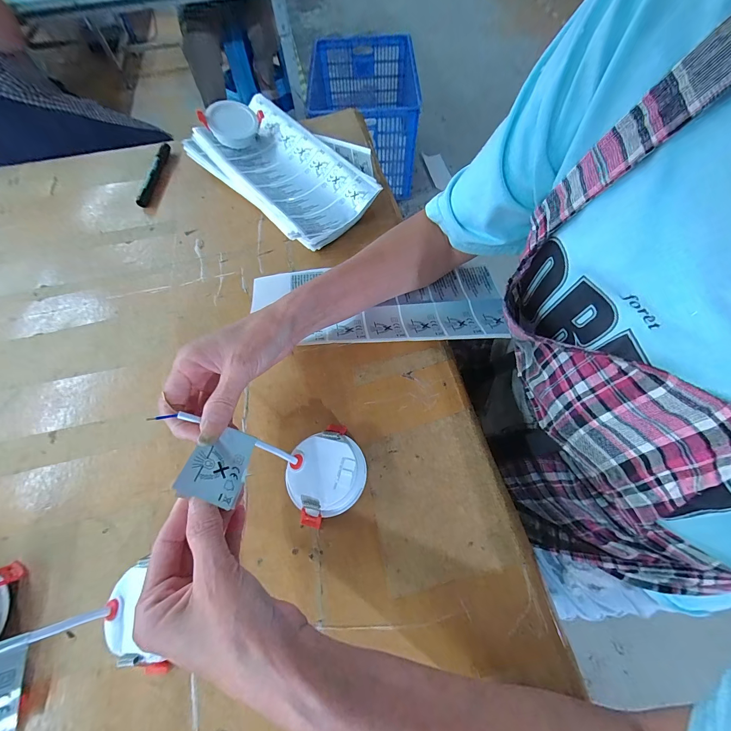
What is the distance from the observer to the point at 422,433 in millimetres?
307

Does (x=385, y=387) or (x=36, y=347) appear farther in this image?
(x=36, y=347)

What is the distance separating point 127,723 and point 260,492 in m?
0.17

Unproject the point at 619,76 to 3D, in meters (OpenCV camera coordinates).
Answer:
(0.139, -0.158, 0.173)

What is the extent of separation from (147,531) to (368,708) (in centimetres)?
23.1

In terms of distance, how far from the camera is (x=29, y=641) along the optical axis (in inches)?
7.89

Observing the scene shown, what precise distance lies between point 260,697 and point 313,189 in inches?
19.53

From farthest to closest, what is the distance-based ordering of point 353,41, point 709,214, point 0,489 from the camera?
point 353,41 > point 0,489 > point 709,214

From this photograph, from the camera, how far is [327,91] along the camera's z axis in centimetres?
175.9

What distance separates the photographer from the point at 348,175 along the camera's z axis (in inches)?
16.77

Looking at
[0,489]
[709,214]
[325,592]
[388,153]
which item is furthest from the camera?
[388,153]

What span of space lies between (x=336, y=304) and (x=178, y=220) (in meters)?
0.33

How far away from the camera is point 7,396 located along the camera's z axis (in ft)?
1.13

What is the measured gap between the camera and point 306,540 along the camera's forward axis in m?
0.27

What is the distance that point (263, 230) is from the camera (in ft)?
1.46

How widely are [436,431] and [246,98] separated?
2.81 metres

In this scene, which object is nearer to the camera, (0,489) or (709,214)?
(709,214)

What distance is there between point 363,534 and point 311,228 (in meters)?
0.35

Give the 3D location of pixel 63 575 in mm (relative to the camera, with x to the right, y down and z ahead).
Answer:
(-256, 178, 268)

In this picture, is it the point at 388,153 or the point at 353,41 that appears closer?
the point at 388,153

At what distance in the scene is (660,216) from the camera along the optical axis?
175 mm

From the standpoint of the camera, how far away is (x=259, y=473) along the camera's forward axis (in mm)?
299

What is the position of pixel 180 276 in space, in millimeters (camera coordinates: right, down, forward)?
(-242, -117, 414)
